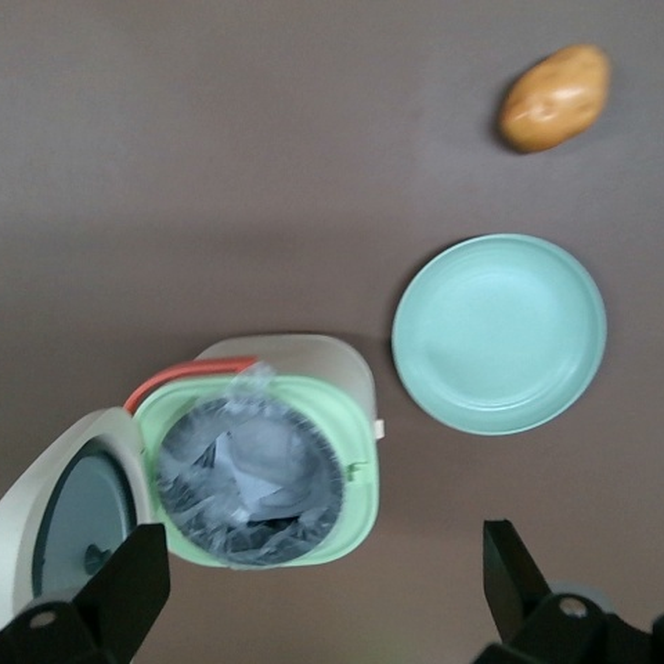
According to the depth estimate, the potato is 42.7 centimeters from the camera.
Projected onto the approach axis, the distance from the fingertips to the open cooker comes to 22.0 centimeters.
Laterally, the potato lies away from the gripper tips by 16.1 centimeters right.
